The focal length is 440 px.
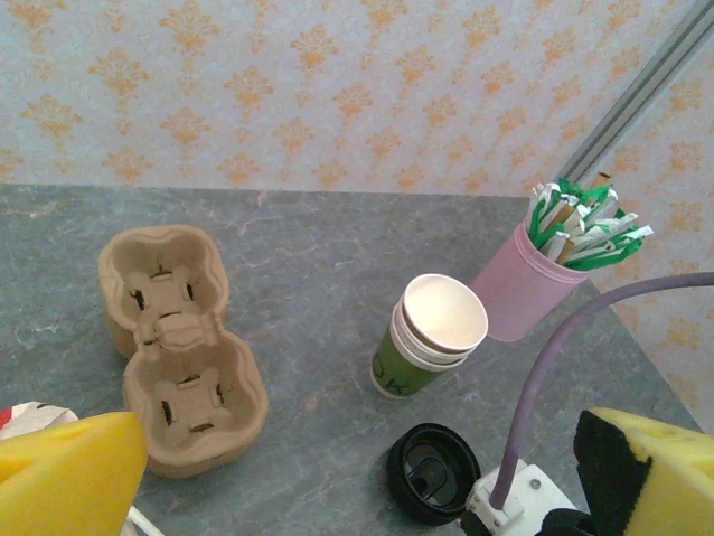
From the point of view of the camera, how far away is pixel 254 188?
26.20 inches

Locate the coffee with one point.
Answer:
(415, 356)

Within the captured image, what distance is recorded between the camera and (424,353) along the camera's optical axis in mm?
414

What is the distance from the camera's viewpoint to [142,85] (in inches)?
19.66

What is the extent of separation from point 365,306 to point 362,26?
0.346 metres

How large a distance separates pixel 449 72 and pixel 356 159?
0.594ft

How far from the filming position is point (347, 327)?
556 mm

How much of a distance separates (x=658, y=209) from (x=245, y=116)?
0.676 metres

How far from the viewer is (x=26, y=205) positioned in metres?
0.522

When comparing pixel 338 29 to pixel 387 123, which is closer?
pixel 338 29

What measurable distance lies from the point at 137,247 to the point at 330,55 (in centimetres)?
32.9

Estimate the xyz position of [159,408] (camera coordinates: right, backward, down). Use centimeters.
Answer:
(-16.4, -36.2, 11.7)

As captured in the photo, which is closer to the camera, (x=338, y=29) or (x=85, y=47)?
(x=85, y=47)

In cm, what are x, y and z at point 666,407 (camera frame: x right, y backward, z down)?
(45.0, -63.9, 20.4)

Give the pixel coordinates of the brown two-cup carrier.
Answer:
(179, 358)

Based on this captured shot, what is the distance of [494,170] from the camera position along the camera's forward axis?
81.0 centimetres

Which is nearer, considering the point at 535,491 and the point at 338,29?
the point at 535,491

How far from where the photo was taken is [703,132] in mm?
669

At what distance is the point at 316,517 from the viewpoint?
40.6 cm
